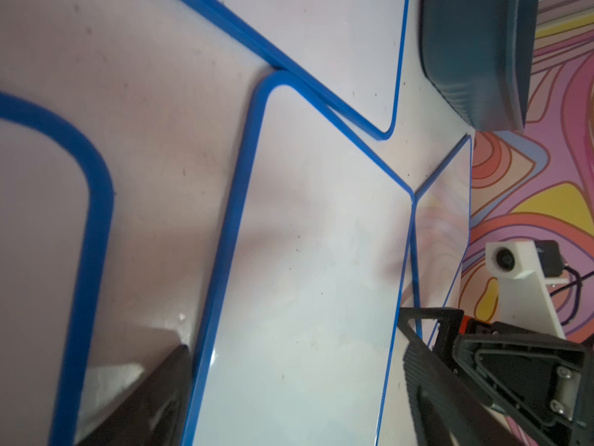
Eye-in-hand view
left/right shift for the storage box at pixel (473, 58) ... right 16cm
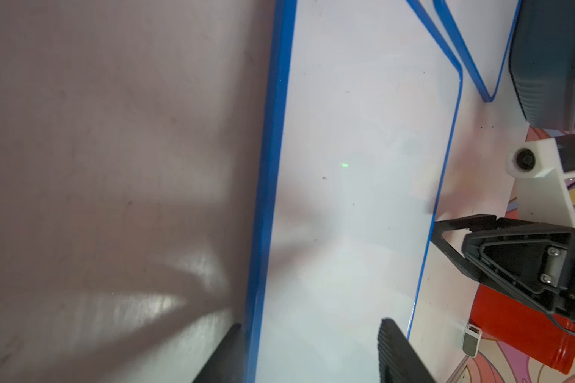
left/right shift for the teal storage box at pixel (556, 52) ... right 29cm
